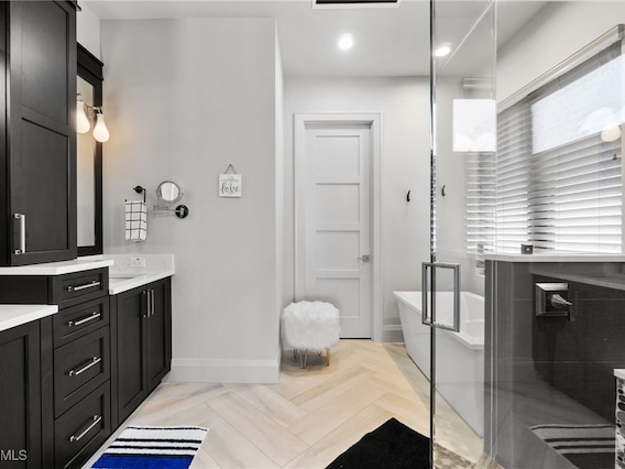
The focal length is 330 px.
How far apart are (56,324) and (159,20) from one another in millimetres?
2338

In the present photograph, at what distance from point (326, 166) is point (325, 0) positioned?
155 centimetres

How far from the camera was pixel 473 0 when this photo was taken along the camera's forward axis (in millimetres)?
1287

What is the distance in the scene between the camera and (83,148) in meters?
2.41

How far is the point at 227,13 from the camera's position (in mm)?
2502

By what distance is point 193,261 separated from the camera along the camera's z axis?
2583 mm

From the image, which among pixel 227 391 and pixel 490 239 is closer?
pixel 490 239

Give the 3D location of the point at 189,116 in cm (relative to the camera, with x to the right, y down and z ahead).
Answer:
(-96, -93, 257)

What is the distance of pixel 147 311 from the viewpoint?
86.9 inches

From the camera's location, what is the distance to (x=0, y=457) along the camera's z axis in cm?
113

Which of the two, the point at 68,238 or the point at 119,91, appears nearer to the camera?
the point at 68,238

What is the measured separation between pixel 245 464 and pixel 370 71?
3424 mm

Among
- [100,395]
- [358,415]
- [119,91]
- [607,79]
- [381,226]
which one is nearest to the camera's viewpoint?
[607,79]

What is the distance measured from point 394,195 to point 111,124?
2.66 meters

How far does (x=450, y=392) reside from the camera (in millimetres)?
1375

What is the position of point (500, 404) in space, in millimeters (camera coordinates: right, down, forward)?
(757, 688, 1365)

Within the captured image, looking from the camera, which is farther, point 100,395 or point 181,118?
point 181,118

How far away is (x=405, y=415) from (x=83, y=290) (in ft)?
6.60

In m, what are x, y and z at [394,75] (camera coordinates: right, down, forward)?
(0.85, -1.66, 3.50)

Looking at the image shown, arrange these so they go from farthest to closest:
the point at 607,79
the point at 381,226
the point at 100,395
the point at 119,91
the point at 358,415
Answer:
the point at 381,226, the point at 119,91, the point at 358,415, the point at 100,395, the point at 607,79

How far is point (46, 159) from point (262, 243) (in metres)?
1.42

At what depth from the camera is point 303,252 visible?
3.52 m

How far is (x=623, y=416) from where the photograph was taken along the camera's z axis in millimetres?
1285
